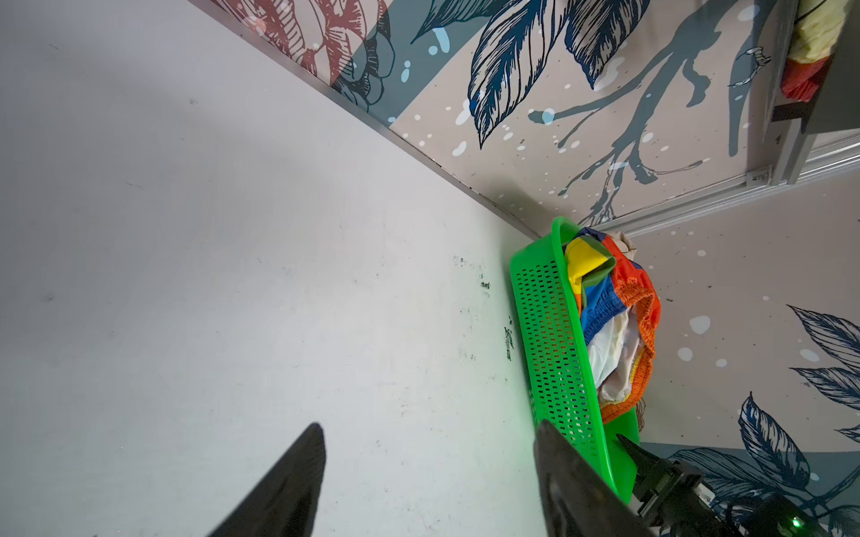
<question>Question for the scene: gripper goes 13 cm ahead in its facing direction — is the green basket @ (565, 403) still beyond it?</question>
<answer>Yes</answer>
<question>Relative to the gripper, how far over to the left or right is the green basket @ (565, 403)? Answer in a sentence.</question>
<answer>Taken left-right from the claw, the green basket @ (565, 403) is located 19.1 cm to the right.</answer>
